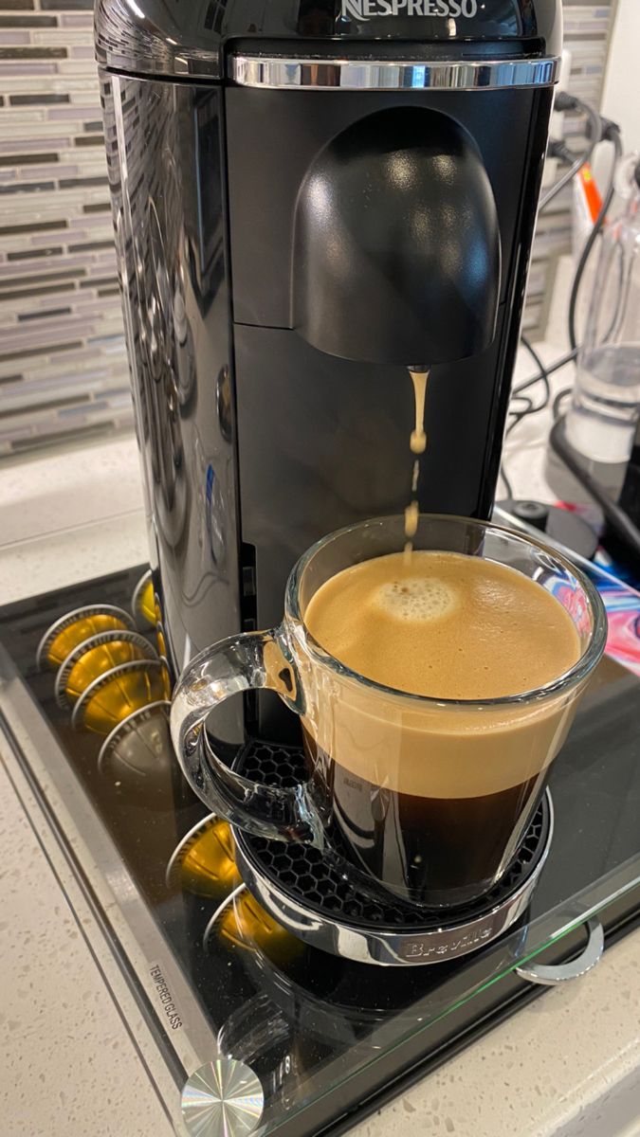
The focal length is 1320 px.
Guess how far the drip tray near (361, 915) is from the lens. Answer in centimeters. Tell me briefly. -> About 44.5 cm.
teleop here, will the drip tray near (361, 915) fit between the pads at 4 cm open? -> no
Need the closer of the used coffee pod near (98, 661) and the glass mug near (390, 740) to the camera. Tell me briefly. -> The glass mug, I think.
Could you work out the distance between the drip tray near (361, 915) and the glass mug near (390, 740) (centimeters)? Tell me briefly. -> Close to 7.2 cm.
